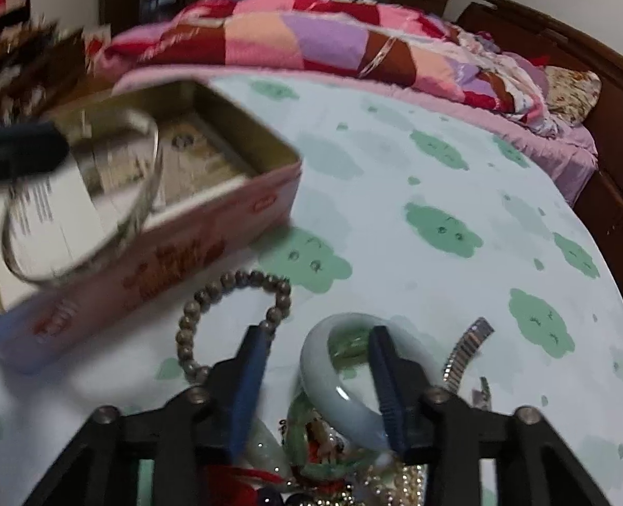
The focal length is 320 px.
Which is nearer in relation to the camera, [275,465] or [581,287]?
[275,465]

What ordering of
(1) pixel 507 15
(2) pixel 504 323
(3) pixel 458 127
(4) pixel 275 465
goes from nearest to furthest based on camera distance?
(4) pixel 275 465
(2) pixel 504 323
(3) pixel 458 127
(1) pixel 507 15

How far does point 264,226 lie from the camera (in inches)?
7.43

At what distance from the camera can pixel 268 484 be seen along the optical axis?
10.3cm

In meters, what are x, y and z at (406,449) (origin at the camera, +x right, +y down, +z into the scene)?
(0.022, 0.046, 0.062)

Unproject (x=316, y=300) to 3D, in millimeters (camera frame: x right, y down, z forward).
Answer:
(3, 26, 173)

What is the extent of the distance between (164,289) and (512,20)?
105.29 inches

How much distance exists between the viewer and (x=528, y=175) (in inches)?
12.28

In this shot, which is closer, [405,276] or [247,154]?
[405,276]

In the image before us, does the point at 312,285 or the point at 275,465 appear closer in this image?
the point at 275,465

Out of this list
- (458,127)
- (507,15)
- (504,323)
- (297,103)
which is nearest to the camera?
(504,323)

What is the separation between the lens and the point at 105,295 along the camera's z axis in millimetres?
120

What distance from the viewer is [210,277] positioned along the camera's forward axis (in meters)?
0.169

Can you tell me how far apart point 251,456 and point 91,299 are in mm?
96

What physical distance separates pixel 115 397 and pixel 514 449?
0.153 m

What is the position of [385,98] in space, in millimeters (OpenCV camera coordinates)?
(92, -192, 357)

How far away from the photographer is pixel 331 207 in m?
0.221

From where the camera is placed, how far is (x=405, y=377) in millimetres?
86

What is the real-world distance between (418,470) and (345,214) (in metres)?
0.166

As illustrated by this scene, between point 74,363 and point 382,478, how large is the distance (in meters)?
0.155

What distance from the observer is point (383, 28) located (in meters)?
0.888

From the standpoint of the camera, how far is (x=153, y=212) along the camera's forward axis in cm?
18.3

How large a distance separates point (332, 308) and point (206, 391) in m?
0.102
